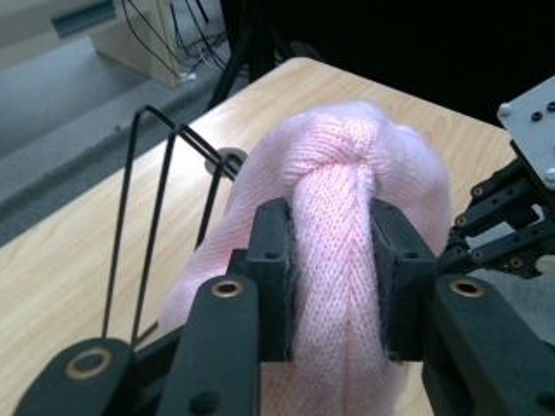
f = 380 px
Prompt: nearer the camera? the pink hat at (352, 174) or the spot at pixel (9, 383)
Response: Going with the pink hat at (352, 174).

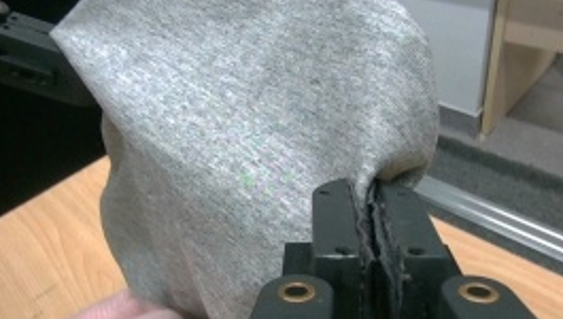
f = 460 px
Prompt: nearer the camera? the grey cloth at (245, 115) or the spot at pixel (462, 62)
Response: Going with the grey cloth at (245, 115).

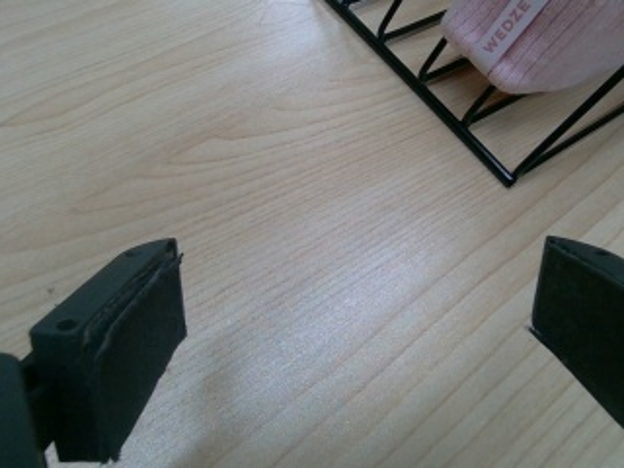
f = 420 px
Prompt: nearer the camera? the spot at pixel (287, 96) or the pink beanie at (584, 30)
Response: Going with the pink beanie at (584, 30).

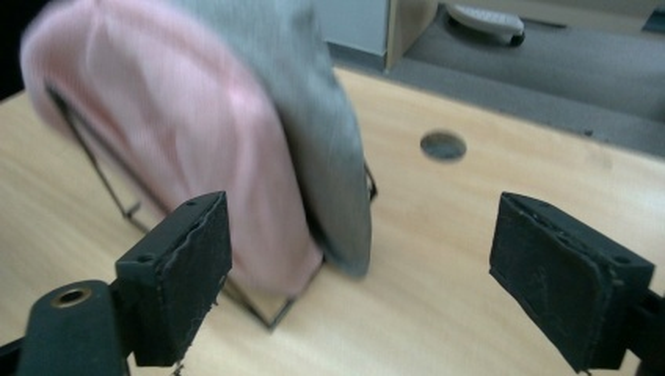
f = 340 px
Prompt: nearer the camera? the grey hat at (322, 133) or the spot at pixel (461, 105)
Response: Going with the grey hat at (322, 133).

